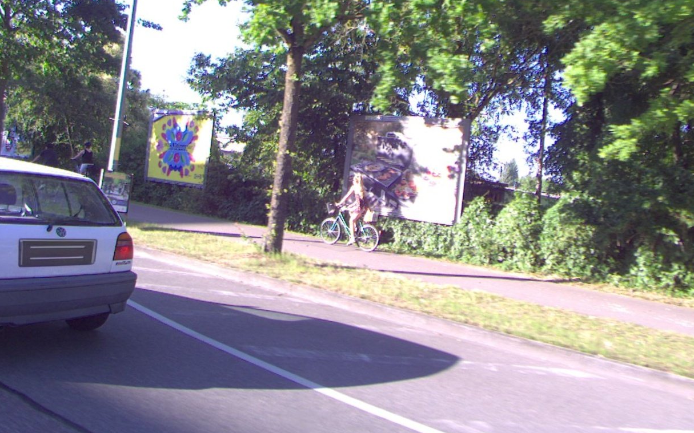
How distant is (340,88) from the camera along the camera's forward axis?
17.5 m

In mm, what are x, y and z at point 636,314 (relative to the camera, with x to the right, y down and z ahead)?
(4822, 1571, 9452)

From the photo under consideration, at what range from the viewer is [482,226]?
14809 mm

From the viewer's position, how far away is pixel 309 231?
707 inches

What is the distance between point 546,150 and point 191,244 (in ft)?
54.8

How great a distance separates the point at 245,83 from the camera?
63.1 feet

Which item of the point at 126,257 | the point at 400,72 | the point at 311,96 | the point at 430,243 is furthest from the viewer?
the point at 311,96

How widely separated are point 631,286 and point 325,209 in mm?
8958

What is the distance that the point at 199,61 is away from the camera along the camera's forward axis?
17830 millimetres

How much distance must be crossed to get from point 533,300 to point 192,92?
1227cm

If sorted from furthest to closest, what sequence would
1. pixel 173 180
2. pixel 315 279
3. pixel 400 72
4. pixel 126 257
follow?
pixel 173 180 > pixel 315 279 > pixel 400 72 > pixel 126 257

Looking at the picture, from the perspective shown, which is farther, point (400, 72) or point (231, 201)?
point (231, 201)

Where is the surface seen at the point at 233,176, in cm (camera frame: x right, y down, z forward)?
(-395, -136, 1971)

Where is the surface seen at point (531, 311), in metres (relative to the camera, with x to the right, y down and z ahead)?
(2.80, 1.39, 8.61)

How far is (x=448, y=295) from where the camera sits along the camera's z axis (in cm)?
927

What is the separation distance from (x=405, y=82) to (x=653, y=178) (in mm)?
7433

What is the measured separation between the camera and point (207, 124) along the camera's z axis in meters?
21.2

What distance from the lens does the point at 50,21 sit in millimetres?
15982

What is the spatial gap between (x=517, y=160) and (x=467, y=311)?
922cm

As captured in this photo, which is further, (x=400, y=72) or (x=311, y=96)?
(x=311, y=96)

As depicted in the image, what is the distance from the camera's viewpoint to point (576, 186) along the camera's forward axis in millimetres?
15667

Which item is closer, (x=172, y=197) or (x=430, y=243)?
(x=430, y=243)

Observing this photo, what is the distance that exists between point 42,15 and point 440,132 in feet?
39.3
